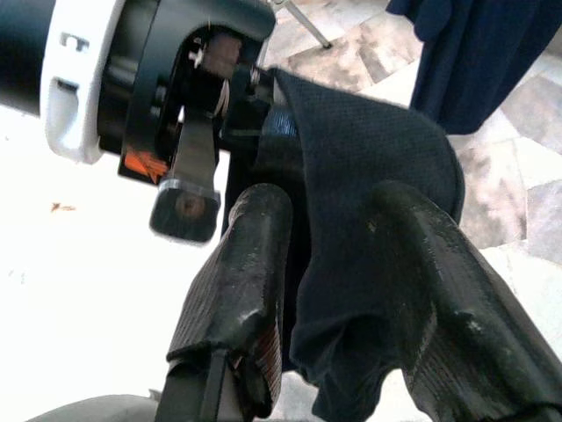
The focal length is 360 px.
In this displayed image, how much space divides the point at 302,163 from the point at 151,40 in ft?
0.167

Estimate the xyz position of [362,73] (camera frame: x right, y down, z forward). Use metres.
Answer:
(0.267, -0.458, 1.220)

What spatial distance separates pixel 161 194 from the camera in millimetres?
84

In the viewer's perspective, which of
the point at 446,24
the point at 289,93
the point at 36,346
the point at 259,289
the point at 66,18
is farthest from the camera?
the point at 36,346

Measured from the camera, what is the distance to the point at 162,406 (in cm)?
6.1

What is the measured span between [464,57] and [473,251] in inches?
31.57

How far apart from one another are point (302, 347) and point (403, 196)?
80mm

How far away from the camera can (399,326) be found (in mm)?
75

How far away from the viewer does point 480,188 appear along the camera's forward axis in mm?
945

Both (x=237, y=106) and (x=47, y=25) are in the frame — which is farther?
(x=237, y=106)

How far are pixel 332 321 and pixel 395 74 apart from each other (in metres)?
1.227

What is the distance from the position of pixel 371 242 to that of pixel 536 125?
1186mm

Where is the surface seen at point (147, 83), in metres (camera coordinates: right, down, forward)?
(-0.035, -0.032, 0.091)

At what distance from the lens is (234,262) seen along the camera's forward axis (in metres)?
0.068

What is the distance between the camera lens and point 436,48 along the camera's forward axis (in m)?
0.703

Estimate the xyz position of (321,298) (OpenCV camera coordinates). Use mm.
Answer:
(13, 32, 123)

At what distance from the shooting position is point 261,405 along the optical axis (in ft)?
0.212

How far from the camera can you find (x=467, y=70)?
0.751 m

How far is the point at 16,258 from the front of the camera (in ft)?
3.343

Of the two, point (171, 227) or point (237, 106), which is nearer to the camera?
point (171, 227)

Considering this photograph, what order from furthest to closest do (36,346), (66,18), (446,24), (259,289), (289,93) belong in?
(36,346)
(446,24)
(289,93)
(66,18)
(259,289)

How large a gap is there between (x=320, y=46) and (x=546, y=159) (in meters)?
0.822
